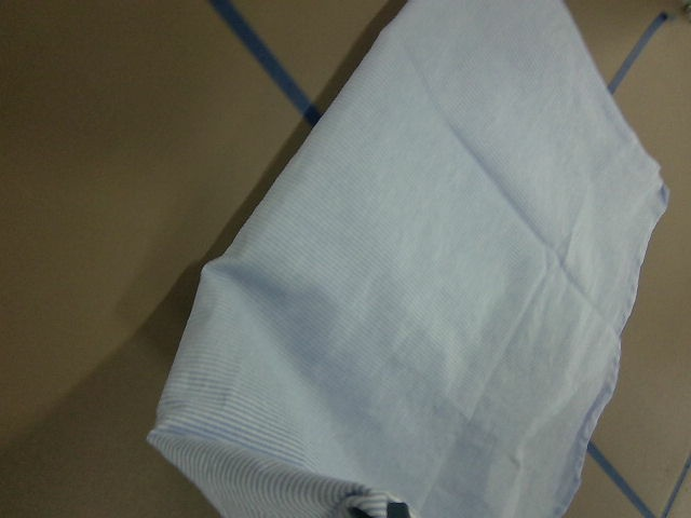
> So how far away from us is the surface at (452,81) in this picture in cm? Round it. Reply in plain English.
The distance from the camera to the surface at (452,81) is 32 centimeters.
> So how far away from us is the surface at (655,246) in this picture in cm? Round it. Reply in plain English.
The distance from the camera to the surface at (655,246) is 46 centimeters.
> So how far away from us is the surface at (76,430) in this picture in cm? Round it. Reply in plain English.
The distance from the camera to the surface at (76,430) is 23 centimeters.
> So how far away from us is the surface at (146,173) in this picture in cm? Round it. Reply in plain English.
The distance from the camera to the surface at (146,173) is 24 centimeters.
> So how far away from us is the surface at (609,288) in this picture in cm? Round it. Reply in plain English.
The distance from the camera to the surface at (609,288) is 42 centimeters.
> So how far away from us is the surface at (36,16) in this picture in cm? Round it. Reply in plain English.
The distance from the camera to the surface at (36,16) is 21 centimeters.
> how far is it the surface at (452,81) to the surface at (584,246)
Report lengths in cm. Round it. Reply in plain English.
The real-world distance between the surface at (452,81) and the surface at (584,246) is approximately 18 centimeters.
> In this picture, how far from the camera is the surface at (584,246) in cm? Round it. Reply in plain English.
The surface at (584,246) lies at roughly 40 centimeters from the camera.
